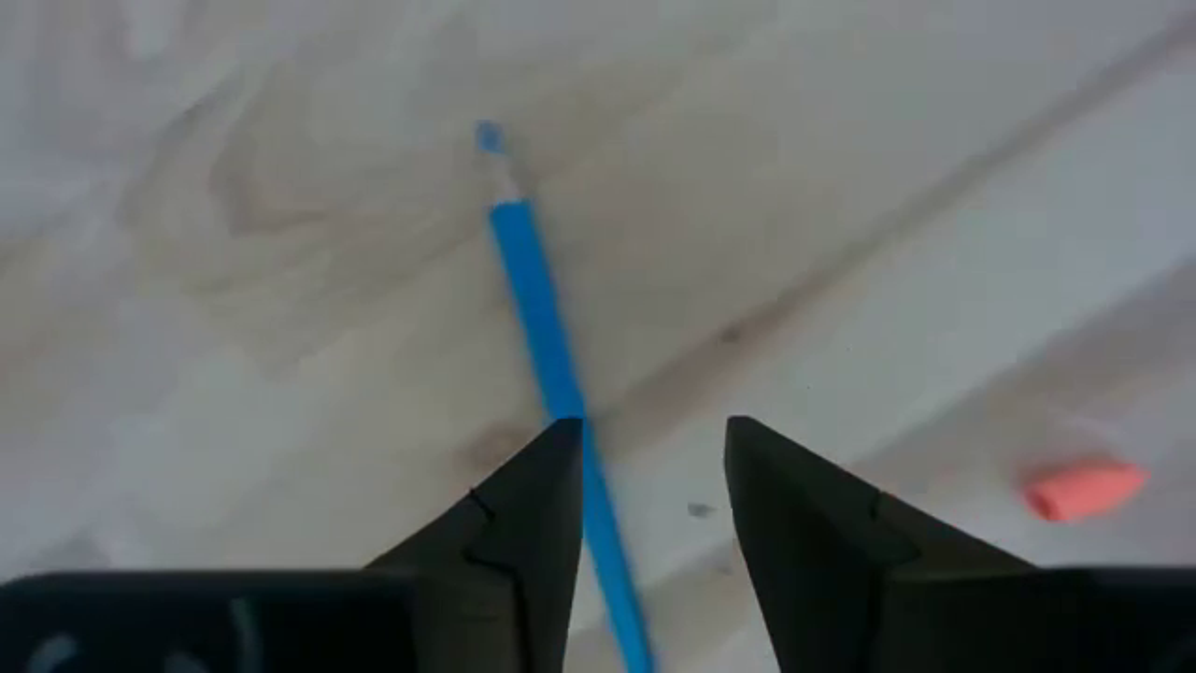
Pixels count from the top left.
Work out how far the small orange-pink eraser seen at (x=1086, y=488) is from the blue pencil seen at (x=512, y=215). Answer in centimeters.

14.4 cm

Would you mind estimating how wide the small orange-pink eraser seen at (x=1086, y=488) is in centimeters?

1.2 cm

What's the z-distance of the blue pencil seen at (x=512, y=215) from the camera in centimeters?

11.6 cm

